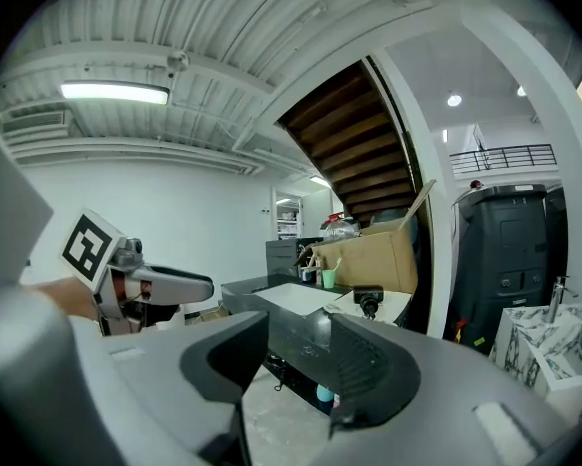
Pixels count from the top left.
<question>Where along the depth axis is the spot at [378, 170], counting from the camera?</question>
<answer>1.9 metres</answer>
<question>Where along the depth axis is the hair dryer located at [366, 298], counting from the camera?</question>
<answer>0.4 metres</answer>
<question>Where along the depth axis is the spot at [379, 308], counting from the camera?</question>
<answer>0.4 metres</answer>
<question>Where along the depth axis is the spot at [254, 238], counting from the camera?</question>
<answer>2.9 metres</answer>
